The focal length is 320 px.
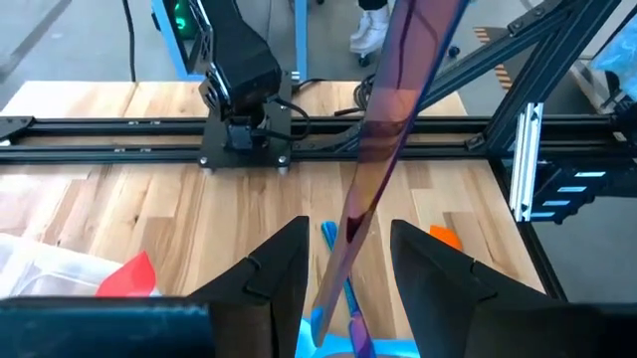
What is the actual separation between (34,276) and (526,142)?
0.61 meters

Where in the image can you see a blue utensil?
(330, 236)

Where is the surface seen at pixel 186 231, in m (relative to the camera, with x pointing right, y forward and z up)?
(-0.168, 0.403, -0.062)

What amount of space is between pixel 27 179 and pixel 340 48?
2.14m

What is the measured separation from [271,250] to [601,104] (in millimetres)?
2624

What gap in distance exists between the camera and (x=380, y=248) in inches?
15.66

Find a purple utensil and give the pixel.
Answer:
[383, 149]

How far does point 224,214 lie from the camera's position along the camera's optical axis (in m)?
0.42

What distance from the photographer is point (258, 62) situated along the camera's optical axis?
14.19 inches

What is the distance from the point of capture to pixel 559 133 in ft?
1.66

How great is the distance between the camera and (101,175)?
448 millimetres

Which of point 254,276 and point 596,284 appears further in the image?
point 596,284

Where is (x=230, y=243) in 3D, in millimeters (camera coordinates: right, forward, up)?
(-111, 395, -76)

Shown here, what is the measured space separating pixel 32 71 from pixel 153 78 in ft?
2.74

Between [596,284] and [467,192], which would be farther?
[596,284]

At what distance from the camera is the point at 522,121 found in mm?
414

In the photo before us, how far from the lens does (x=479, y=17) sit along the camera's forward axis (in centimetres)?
266.9

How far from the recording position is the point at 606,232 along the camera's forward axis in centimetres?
139.0

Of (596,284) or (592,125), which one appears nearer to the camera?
(592,125)
